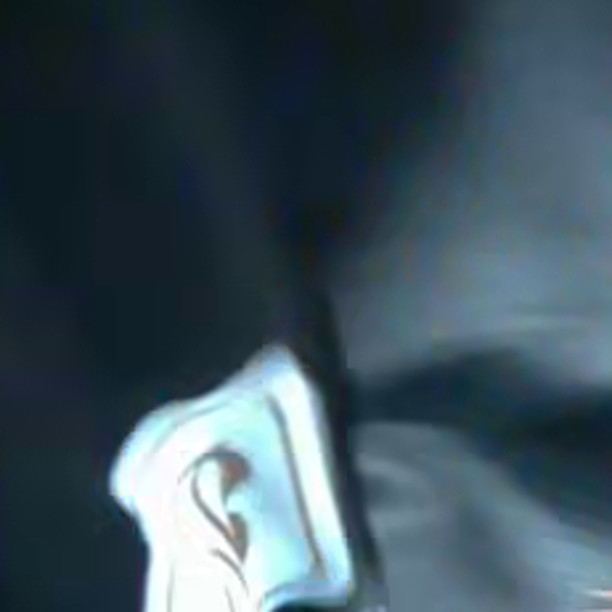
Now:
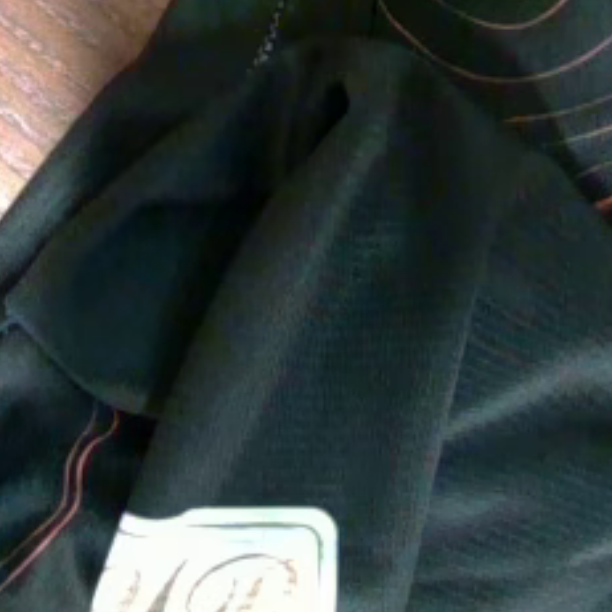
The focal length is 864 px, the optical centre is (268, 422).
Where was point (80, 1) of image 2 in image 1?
out of view
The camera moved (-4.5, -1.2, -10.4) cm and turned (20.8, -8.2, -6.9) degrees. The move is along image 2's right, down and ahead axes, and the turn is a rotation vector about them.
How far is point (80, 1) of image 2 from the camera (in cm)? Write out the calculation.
Match in image 1: out of view, so can't triangulate
Depth by eye ≈ 14.8 cm
